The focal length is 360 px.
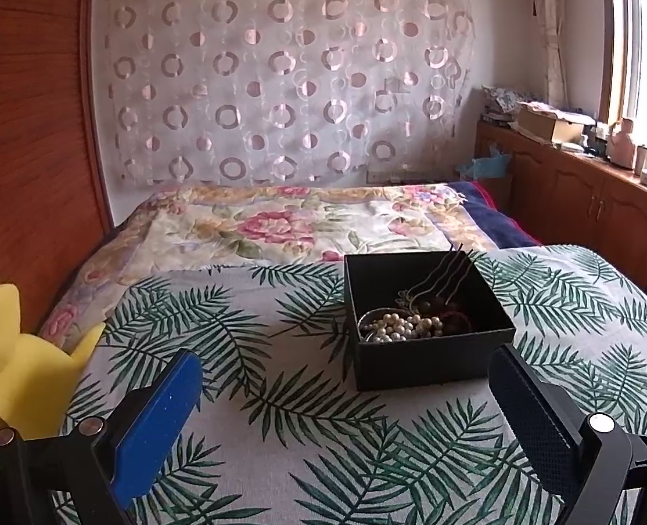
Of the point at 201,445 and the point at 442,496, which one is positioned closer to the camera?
the point at 442,496

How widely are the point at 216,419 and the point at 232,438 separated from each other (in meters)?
0.023

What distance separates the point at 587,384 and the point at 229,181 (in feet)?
6.955

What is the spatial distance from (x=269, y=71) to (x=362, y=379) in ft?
6.491

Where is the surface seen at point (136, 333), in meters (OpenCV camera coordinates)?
(-0.196, 0.075, 0.331)

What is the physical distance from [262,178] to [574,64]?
6.842ft

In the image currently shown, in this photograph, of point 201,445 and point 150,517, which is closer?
point 150,517

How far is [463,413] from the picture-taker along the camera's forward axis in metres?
0.248

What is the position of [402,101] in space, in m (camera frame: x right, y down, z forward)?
(0.472, -0.975, 1.976)

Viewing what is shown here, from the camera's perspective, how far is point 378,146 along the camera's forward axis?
2118 mm

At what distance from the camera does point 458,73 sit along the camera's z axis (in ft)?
6.237

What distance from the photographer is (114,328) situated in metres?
0.336

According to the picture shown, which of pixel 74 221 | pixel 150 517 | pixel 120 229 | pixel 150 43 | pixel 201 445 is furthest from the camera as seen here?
pixel 150 43

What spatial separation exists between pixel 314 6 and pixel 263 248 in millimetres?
1528

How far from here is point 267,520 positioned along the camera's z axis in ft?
0.594

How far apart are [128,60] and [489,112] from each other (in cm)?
229.3

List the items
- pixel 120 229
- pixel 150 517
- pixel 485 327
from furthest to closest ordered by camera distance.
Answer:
pixel 120 229 > pixel 485 327 > pixel 150 517

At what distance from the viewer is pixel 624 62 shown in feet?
3.950

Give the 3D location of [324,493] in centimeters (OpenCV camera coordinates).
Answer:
(-0.2, 15.2, 20.0)

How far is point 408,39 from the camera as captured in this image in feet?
5.842

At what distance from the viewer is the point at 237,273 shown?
429 millimetres

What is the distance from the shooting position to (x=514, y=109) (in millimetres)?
1801

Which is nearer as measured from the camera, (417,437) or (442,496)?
(442,496)
